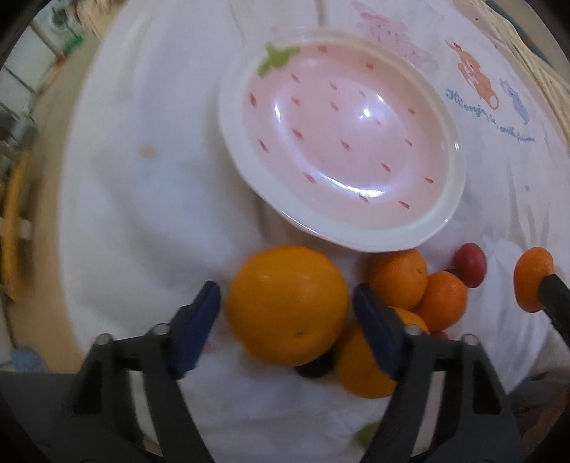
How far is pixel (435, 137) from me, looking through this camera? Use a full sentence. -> Pixel (435, 137) lies at roughly 149 millimeters from the camera.
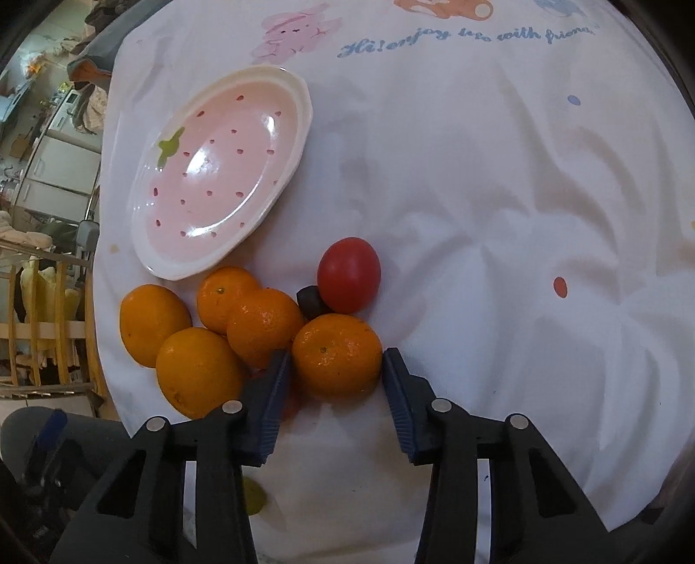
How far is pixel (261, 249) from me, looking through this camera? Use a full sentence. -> Pixel (261, 249) lies at roughly 169 millimeters from the camera.
